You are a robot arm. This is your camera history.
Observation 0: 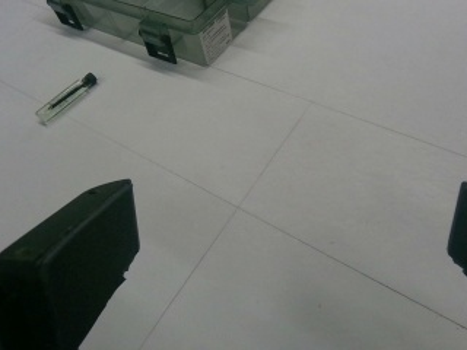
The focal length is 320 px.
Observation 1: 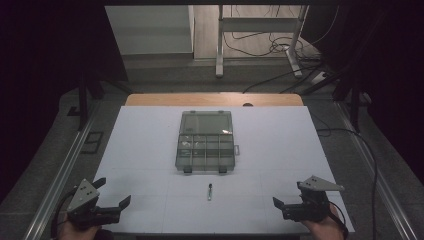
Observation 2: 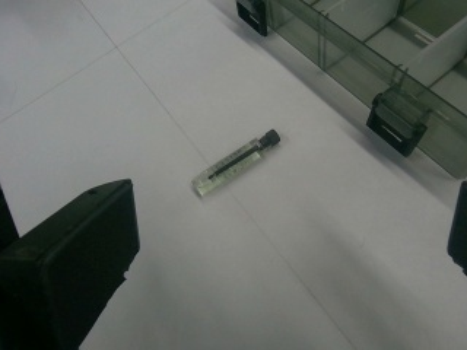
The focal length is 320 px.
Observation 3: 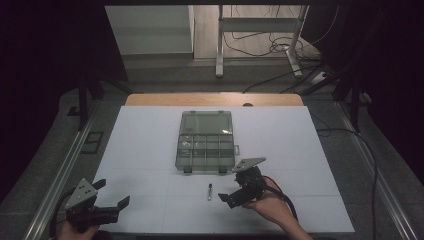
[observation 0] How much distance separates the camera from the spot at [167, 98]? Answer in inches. about 9.6in
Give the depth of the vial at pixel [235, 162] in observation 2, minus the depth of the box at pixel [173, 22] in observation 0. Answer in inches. -2.2in
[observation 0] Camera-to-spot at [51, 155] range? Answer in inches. about 9.2in
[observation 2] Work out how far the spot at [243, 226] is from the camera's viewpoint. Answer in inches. about 6.4in
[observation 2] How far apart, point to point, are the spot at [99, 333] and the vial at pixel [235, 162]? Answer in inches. about 4.2in
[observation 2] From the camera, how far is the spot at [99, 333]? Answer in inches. about 6.2in
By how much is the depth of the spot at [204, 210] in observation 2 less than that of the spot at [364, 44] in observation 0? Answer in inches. 2.8in
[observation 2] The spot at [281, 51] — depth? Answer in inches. about 7.9in
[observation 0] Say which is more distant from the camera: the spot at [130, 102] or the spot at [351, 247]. the spot at [130, 102]
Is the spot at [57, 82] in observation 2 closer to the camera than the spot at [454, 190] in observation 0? no
